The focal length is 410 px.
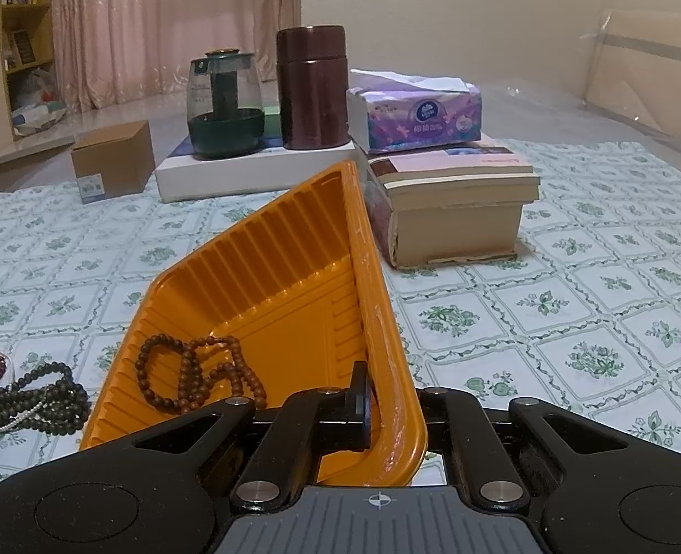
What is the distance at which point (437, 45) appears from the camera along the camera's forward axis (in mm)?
1299

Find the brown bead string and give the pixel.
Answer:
(196, 374)

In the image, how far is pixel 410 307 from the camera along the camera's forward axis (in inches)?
14.51

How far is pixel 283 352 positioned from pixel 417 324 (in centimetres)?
13.8

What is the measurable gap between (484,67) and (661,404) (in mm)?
1453

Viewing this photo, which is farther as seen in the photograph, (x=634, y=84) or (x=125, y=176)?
(x=634, y=84)

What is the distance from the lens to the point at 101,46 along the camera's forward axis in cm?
166.9

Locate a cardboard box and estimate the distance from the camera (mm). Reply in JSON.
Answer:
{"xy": [113, 159], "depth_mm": 608}

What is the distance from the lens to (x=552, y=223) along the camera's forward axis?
492mm

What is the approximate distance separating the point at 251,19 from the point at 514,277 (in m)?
1.985

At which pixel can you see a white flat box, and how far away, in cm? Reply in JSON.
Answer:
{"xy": [253, 168], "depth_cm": 59.5}

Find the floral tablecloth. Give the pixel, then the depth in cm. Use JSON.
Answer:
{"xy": [630, 304], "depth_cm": 34.2}

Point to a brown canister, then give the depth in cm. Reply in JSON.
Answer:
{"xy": [313, 88], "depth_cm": 56.8}

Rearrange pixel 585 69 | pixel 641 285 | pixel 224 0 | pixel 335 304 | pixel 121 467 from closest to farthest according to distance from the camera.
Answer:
1. pixel 121 467
2. pixel 335 304
3. pixel 641 285
4. pixel 585 69
5. pixel 224 0

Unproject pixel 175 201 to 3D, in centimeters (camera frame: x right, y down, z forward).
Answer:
(-25.8, -11.6, 60.4)

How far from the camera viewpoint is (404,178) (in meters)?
0.378

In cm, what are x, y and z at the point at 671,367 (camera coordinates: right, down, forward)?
(28.0, 8.0, 26.6)

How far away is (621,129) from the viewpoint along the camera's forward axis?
1027mm

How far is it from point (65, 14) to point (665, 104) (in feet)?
9.273

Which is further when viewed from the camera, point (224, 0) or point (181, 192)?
point (224, 0)

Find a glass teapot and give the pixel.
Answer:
(224, 109)

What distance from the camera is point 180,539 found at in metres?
0.046

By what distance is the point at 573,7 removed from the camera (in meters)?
1.223
